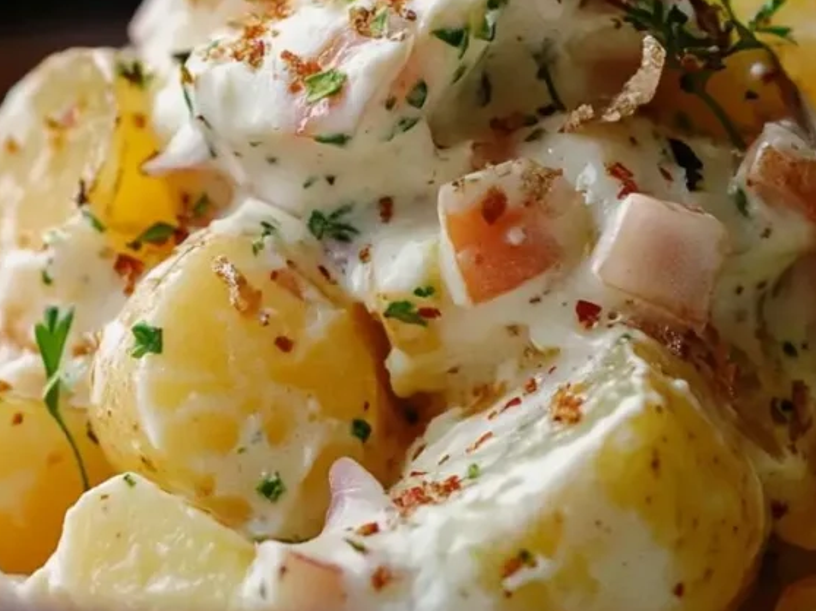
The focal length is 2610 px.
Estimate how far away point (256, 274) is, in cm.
24.1
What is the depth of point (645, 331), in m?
0.234
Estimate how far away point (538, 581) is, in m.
0.215
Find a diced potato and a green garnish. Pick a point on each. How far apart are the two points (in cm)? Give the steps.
Diced potato: at (573, 506), depth ≈ 21.8 cm
Green garnish: at (53, 374), depth ≈ 25.6 cm
Offset in the image plane ≈ 5.0 cm
Depth offset = 25.6 - 21.8 = 3.8 cm
Straight-line distance = √(offset in the image plane² + depth offset²) = √(5.0² + 3.8²) = 6.3 cm
